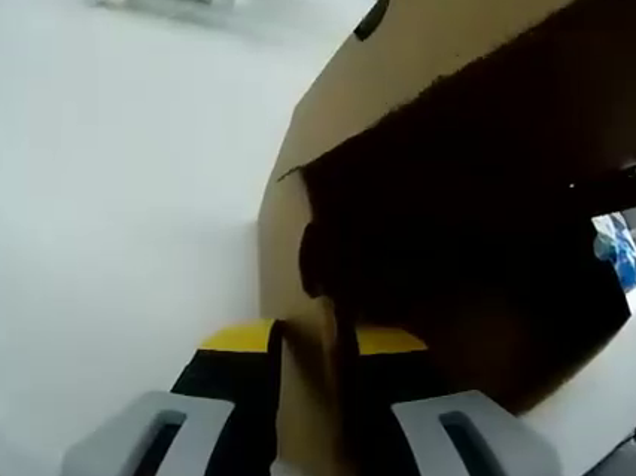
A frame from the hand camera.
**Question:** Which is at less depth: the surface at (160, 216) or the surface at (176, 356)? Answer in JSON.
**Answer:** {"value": "surface at (176, 356)"}

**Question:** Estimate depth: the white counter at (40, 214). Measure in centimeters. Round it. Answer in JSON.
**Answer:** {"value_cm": 15}

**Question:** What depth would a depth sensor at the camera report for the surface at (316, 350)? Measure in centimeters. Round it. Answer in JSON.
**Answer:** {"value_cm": 10}

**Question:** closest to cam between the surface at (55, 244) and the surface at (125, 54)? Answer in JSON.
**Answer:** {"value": "surface at (55, 244)"}

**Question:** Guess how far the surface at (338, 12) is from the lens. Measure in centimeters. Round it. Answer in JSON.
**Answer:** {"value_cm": 55}

